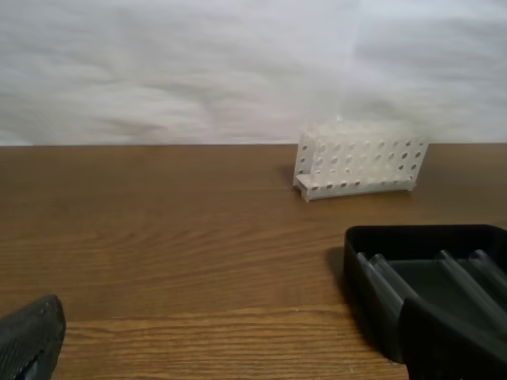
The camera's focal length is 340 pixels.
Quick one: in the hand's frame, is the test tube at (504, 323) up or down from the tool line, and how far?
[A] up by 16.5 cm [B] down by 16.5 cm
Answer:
B
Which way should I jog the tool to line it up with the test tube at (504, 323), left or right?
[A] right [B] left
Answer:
A
